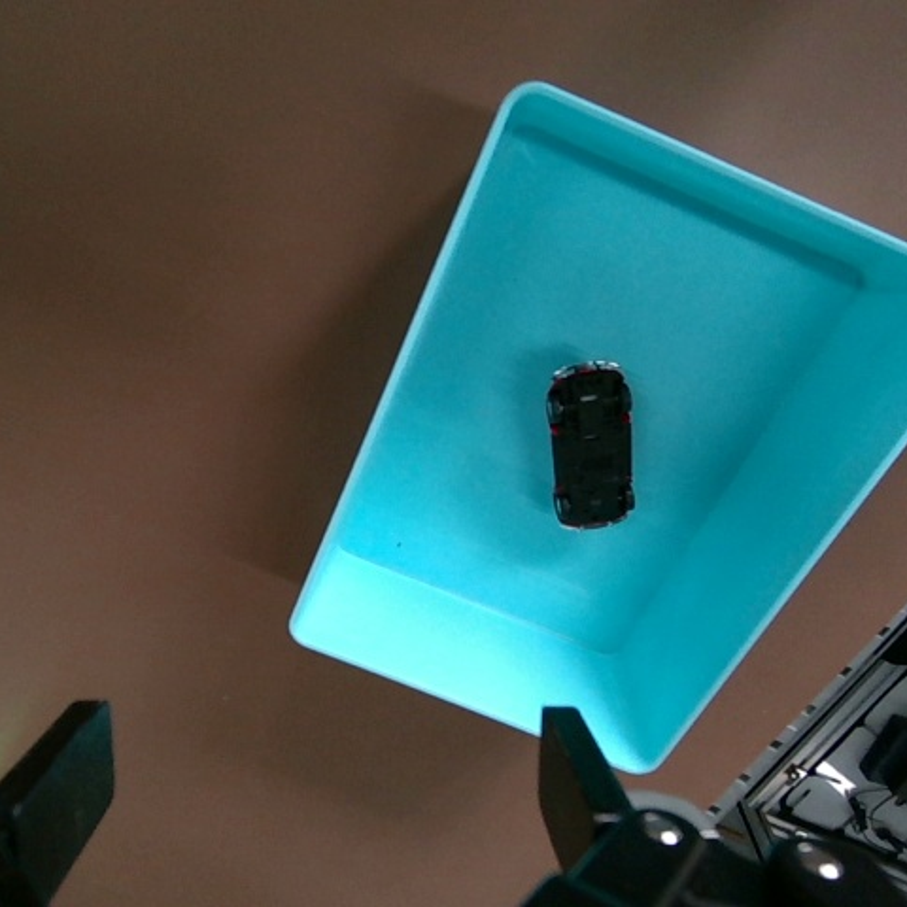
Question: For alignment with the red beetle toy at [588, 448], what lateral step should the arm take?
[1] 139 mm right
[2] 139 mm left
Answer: [1] 139 mm right

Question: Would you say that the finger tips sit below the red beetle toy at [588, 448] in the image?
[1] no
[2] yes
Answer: [2] yes

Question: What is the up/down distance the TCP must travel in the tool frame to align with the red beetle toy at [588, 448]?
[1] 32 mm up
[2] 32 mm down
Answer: [1] 32 mm up

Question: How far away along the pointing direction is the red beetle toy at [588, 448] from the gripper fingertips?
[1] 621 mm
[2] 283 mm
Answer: [2] 283 mm

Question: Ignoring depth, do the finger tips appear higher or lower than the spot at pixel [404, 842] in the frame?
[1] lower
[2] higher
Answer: [2] higher

